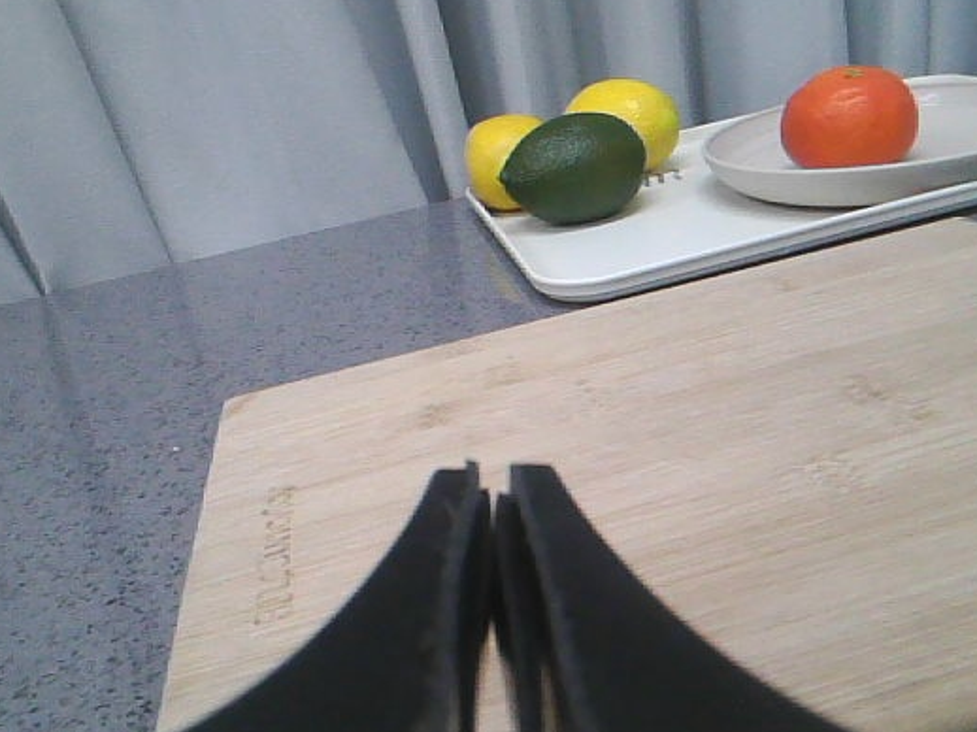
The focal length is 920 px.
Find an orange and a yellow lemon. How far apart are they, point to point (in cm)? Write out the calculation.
Orange: pixel (853, 117), depth ≈ 49.6 cm
Yellow lemon: pixel (638, 102), depth ≈ 60.3 cm
Difference across the image ≈ 10.3 cm
Depth difference = 60.3 - 49.6 = 10.7 cm
Distance = √(difference across the image² + depth difference²) = √(10.3² + 10.7²) = 14.9 cm
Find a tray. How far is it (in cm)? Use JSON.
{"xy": [689, 229], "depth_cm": 50.9}
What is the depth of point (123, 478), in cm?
36.5
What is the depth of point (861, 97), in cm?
49.8
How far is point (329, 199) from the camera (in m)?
0.673
